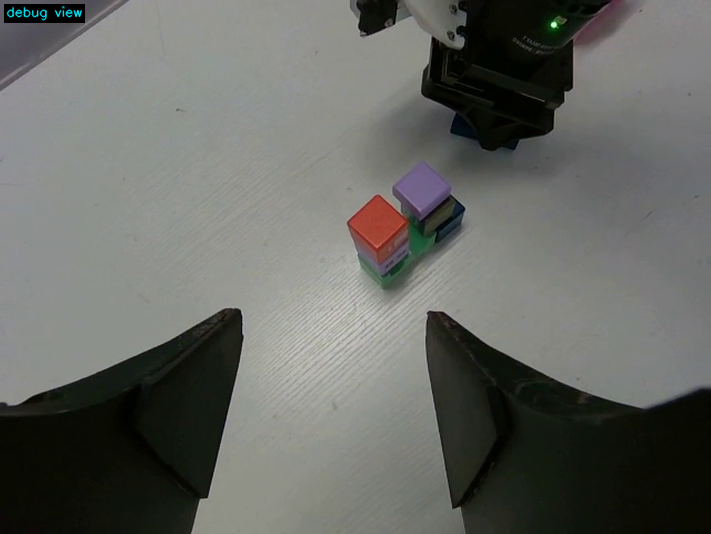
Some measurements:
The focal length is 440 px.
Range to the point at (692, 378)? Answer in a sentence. It's about 0.32 meters away.
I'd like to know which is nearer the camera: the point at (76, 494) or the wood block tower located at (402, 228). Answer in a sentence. The closer one is the point at (76, 494).
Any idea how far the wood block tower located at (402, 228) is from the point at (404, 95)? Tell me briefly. About 0.19 meters, straight-line.
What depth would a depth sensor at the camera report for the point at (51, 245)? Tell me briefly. About 0.42 meters.
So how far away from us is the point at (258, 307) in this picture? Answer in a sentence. I'd estimate 0.37 meters.
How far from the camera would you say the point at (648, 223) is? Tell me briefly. About 0.36 meters.
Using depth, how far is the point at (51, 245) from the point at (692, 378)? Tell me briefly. ~0.56 meters
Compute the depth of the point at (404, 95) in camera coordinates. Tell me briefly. Approximately 0.42 meters.
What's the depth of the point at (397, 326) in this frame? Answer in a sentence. The depth is 0.36 meters.
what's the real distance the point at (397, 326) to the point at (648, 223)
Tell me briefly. Estimated: 0.22 meters.
